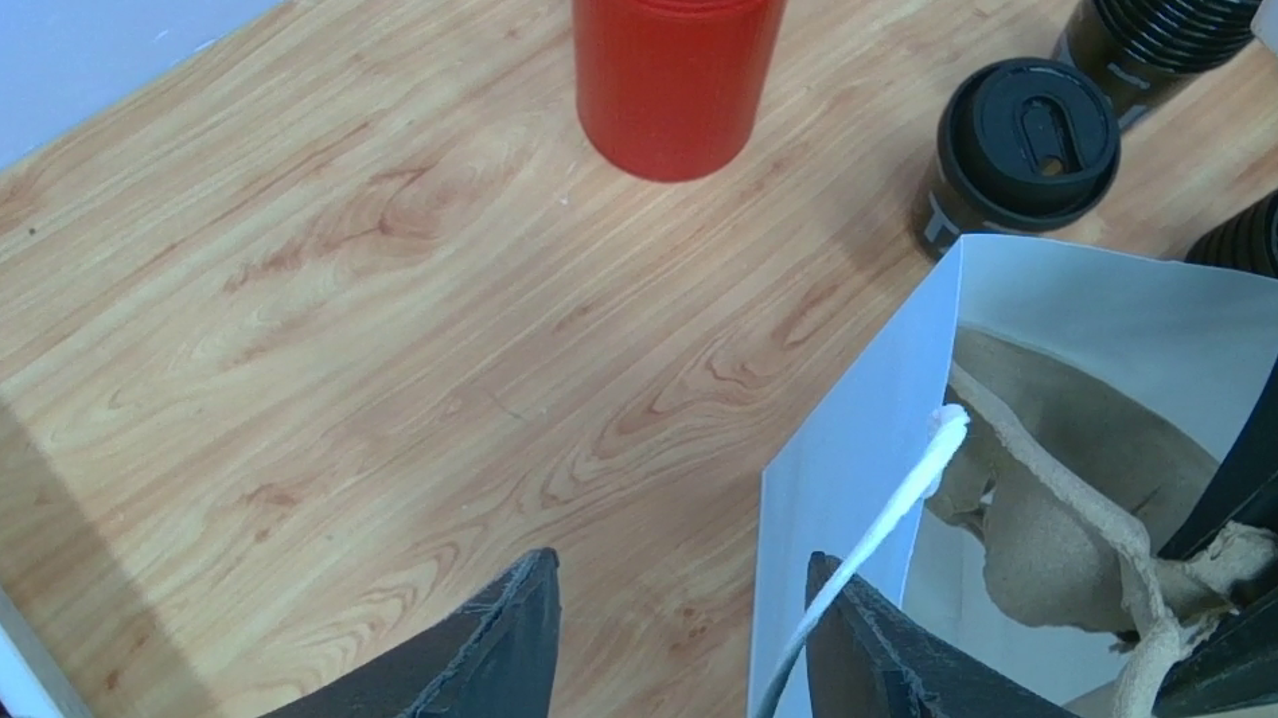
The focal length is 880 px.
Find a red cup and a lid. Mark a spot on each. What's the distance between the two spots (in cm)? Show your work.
Red cup: at (675, 34), depth: about 38.4 cm
Lid: at (1028, 139), depth: about 41.0 cm
Difference across the image: about 17.0 cm
Depth difference = 41.0 - 38.4 = 2.6 cm
Total distance = sqrt(difference across the image^2 + depth difference^2) = sqrt(17.0^2 + 2.6^2) = 17.2 cm
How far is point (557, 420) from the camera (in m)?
0.47
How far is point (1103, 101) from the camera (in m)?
0.42
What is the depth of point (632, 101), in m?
0.44
